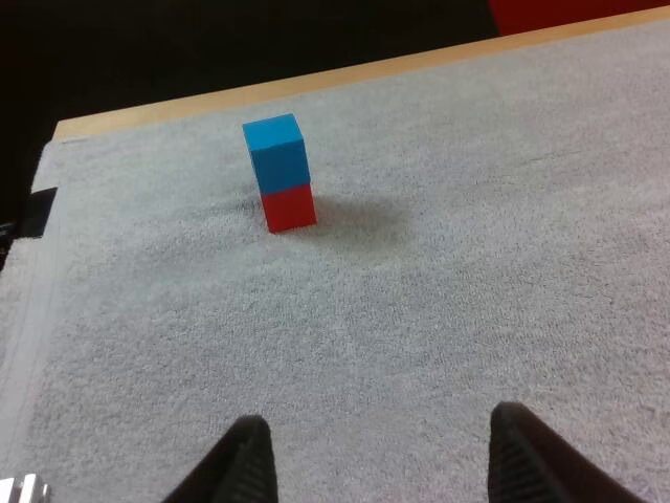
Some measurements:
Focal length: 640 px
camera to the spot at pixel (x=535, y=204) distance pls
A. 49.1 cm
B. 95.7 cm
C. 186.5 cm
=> A. 49.1 cm
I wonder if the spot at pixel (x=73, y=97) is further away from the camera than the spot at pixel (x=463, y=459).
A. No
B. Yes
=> B. Yes
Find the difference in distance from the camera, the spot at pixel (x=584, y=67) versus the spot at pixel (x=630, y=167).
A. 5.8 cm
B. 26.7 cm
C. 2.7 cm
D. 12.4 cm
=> D. 12.4 cm
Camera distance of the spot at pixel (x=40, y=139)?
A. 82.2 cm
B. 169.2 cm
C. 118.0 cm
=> A. 82.2 cm
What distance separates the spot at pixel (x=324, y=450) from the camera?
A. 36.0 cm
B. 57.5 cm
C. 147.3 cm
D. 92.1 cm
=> A. 36.0 cm
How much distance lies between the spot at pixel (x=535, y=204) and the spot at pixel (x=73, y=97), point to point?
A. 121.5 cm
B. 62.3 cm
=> B. 62.3 cm
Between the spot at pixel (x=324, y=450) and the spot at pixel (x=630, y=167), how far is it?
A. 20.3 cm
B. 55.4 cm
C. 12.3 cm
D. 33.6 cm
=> D. 33.6 cm
